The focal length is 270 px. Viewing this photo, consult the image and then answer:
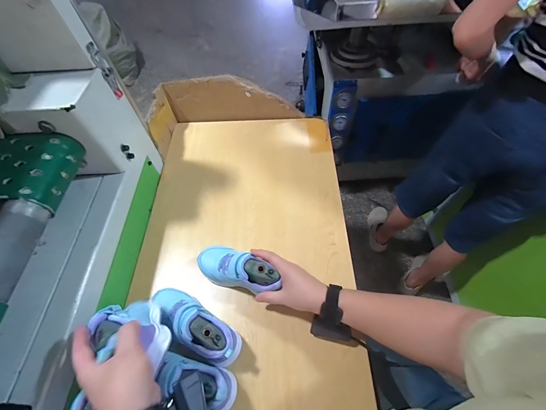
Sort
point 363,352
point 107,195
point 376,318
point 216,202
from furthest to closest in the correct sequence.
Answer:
point 216,202 > point 107,195 > point 363,352 > point 376,318

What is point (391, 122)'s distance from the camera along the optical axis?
1225 millimetres

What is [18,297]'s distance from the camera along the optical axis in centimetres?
42.8

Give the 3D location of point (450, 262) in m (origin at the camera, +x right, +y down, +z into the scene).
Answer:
(0.668, 0.216, 1.003)

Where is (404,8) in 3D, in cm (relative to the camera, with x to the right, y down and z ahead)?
(31.6, -47.0, 64.1)

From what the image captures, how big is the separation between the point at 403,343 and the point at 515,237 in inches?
27.77

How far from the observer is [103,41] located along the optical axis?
1993 millimetres

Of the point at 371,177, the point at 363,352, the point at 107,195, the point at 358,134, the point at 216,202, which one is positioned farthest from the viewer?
the point at 371,177

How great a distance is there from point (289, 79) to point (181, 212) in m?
2.044

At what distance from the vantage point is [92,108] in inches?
18.65

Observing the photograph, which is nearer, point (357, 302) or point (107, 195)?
point (357, 302)

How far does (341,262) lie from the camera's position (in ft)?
1.880

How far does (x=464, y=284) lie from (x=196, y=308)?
1100 millimetres

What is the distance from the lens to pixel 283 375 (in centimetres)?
47.1

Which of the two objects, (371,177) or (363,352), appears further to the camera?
(371,177)

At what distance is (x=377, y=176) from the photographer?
1479 millimetres

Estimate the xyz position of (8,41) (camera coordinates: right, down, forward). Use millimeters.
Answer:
(-437, -271, 442)

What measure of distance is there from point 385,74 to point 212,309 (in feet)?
3.433

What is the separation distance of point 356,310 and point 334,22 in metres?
0.695

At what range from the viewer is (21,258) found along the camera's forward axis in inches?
14.80

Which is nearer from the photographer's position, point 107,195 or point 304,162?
point 107,195

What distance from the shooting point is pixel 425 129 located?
44.93 inches

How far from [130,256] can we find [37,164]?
0.236 metres
